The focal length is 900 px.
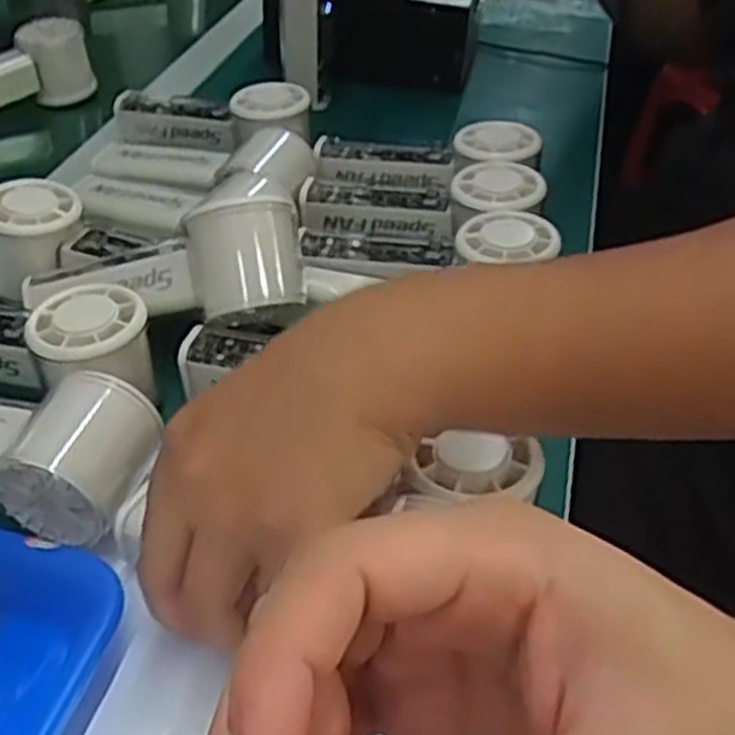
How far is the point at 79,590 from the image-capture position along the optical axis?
14.44 inches

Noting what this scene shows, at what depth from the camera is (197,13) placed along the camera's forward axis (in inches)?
39.25

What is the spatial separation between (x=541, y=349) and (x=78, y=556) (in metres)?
0.203

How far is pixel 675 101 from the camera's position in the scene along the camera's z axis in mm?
926

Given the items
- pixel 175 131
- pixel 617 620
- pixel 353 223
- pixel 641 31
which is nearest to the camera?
pixel 617 620

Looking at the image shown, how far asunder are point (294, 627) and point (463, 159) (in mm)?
463

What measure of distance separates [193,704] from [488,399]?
160mm

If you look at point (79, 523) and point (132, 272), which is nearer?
point (79, 523)

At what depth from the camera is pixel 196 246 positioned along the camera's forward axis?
18.17 inches

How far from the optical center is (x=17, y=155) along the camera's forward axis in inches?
29.12

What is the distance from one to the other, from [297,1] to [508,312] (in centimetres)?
47.5

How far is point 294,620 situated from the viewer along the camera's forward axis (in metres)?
0.162

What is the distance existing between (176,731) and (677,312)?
0.234 metres

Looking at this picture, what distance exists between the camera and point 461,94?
2.571ft

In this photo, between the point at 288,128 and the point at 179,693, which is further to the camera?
the point at 288,128

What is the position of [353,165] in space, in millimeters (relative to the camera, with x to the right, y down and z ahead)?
(-10, -139, 610)

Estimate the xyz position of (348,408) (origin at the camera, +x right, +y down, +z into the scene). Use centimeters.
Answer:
(-0.6, 1.3, 30.3)

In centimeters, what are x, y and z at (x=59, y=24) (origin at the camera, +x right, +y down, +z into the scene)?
(-25.8, -28.7, 72.6)

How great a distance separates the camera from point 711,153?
26.30 inches

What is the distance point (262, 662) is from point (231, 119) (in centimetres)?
52.6

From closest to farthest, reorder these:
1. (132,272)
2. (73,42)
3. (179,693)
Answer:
(179,693), (132,272), (73,42)

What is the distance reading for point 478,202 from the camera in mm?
529

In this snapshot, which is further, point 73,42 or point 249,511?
point 73,42
